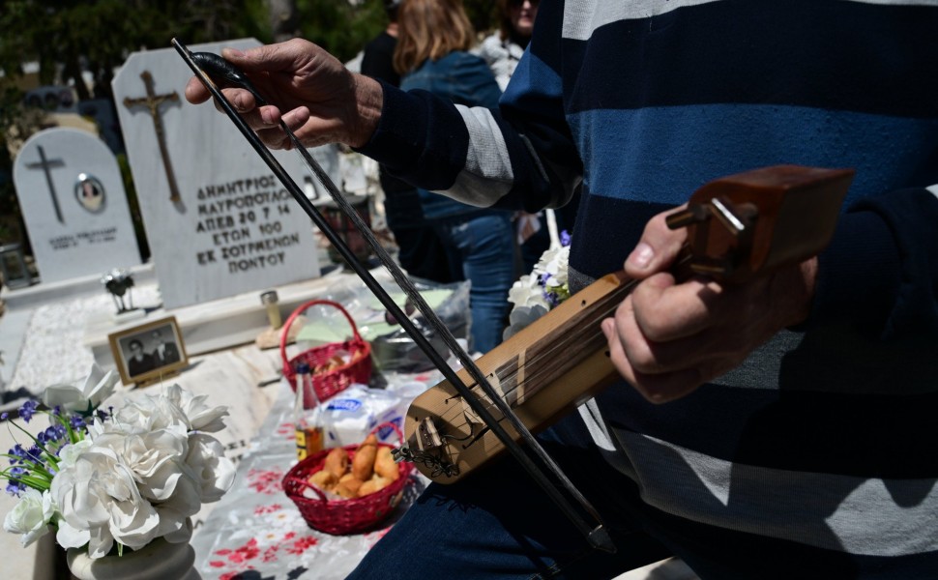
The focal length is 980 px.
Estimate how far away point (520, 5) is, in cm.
232.4
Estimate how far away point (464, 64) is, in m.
2.010
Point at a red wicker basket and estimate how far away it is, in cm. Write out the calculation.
Position in the image: (344, 508)
Edge pixels: (287, 496), (403, 491)
Apparent size = √((403 - 287)² + (496 - 491)²) = 116 px
Physical size ≈ 17.6 cm
Distance = focal length × physical size / apparent size = 980 × 17.6 / 116 = 148.7 cm
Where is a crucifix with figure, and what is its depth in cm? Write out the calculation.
Position in the image: (158, 126)
Edge pixels: (144, 71), (176, 202)
Apparent size = √((176 - 144)² + (202 - 71)²) = 135 px
Physical size ≈ 35.4 cm
Distance = focal length × physical size / apparent size = 980 × 35.4 / 135 = 257.0 cm
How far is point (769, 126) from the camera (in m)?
0.856
